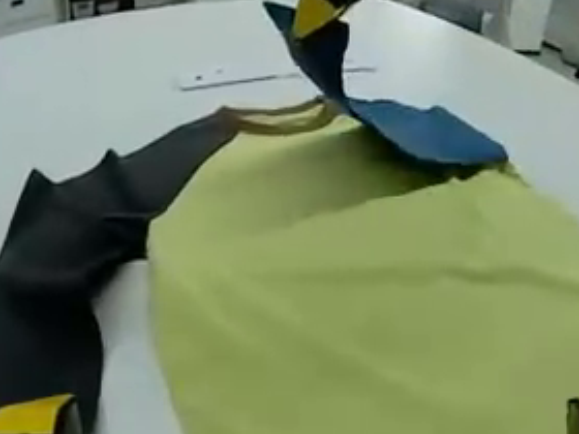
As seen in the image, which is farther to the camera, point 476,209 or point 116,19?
point 116,19

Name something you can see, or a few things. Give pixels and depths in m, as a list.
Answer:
- lifted blue sleeve (412, 125): 0.456 m
- yellow long-sleeve shirt (404, 335): 0.237 m

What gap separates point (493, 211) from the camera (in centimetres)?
34.0

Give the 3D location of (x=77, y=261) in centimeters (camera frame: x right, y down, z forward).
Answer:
(-14.0, 2.9, 26.3)

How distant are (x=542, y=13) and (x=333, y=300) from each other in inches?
201.12

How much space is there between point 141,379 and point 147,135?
27.9cm

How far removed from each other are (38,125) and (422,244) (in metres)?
0.433

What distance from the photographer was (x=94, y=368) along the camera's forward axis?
21.1 cm

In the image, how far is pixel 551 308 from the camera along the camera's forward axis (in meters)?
0.253

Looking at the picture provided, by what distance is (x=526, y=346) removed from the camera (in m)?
0.230

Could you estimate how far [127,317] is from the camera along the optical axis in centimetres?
24.3

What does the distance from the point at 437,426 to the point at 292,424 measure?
0.072m

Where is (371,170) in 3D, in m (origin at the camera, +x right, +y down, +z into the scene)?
(0.071, -0.041, 0.377)

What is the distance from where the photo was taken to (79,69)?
0.594 m

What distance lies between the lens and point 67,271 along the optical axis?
0.834 feet

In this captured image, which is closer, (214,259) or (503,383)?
(503,383)

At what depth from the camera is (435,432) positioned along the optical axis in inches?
7.43

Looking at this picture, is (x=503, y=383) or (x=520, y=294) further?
(x=520, y=294)
